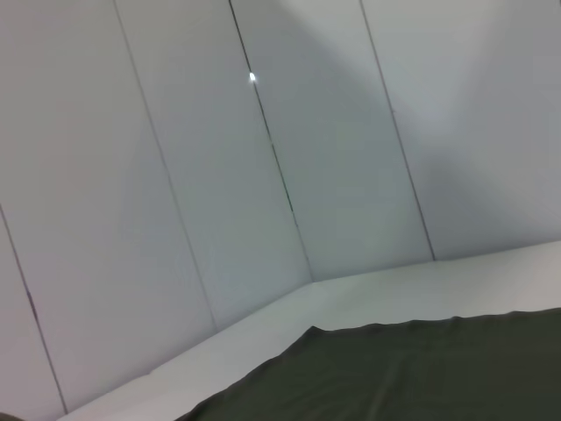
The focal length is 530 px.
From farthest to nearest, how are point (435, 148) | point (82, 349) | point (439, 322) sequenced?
point (435, 148)
point (82, 349)
point (439, 322)

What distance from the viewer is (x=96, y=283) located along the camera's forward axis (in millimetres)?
1033

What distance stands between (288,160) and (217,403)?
866 mm

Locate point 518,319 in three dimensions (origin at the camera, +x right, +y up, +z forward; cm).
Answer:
(30.8, -14.2, 70.9)

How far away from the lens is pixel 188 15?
136.2 centimetres

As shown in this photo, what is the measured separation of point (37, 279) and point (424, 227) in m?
0.831

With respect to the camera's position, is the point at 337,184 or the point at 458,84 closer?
the point at 458,84

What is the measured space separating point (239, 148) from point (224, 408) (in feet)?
2.735

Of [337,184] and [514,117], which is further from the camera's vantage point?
[337,184]

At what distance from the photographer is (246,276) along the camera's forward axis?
133.6cm

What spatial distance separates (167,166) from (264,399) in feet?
2.247

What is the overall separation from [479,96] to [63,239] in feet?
2.876

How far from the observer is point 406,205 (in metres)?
1.272

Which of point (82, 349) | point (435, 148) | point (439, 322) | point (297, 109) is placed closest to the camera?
point (439, 322)

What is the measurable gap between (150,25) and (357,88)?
512 mm

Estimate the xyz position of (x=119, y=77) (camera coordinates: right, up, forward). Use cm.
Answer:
(-36.3, 29.4, 117.1)

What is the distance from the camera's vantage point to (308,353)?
0.841 metres

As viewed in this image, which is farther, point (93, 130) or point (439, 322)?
point (93, 130)

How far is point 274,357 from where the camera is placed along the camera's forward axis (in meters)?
0.877

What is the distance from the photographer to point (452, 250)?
1.224m

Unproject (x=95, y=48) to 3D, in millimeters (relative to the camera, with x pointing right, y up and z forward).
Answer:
(-403, 348, 1142)

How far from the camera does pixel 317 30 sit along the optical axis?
1324 millimetres

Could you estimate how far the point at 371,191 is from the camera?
1.325 meters
